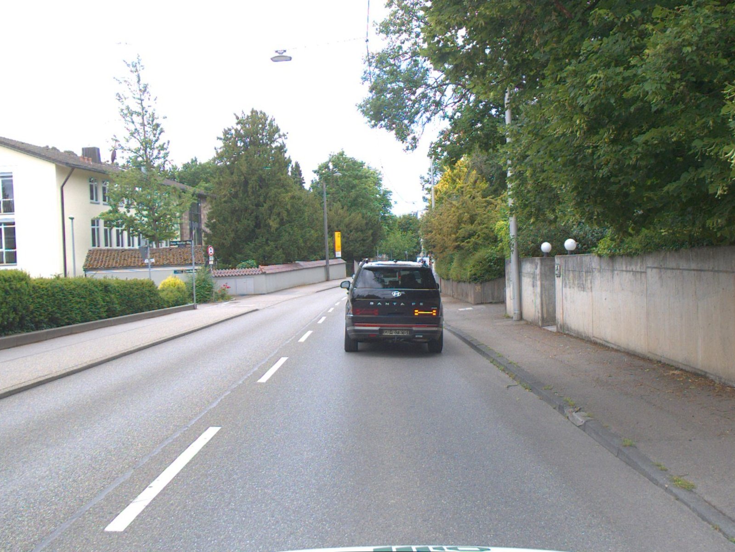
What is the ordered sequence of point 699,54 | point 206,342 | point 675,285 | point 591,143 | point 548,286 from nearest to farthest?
point 699,54 < point 591,143 < point 675,285 < point 548,286 < point 206,342

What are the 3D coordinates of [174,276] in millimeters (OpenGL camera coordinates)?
(-11199, -29, -43544)

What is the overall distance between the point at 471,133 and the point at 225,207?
41.4 meters

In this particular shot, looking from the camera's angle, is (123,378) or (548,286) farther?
(548,286)

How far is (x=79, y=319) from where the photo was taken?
22.1 meters

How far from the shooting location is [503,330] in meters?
18.8

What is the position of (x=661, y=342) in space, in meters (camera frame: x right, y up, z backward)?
(4.22, -0.91, -10.53)

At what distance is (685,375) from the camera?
955 cm

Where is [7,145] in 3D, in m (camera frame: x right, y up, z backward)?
(-24.40, 8.42, -51.11)

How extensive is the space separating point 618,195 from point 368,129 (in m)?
16.8

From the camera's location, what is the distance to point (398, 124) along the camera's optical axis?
22538 millimetres

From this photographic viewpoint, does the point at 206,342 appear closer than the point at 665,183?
No

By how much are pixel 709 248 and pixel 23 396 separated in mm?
9477

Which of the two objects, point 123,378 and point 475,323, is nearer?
point 123,378

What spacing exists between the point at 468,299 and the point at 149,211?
91.4 feet

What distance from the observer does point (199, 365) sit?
1354cm

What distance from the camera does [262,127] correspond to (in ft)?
200

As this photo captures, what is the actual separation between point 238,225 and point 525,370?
2093 inches

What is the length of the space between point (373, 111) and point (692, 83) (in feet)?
55.8

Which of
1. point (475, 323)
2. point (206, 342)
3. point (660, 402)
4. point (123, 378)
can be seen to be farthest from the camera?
point (475, 323)

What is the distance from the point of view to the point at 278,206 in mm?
59165

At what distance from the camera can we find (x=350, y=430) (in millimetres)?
7479

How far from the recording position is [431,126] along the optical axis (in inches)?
897
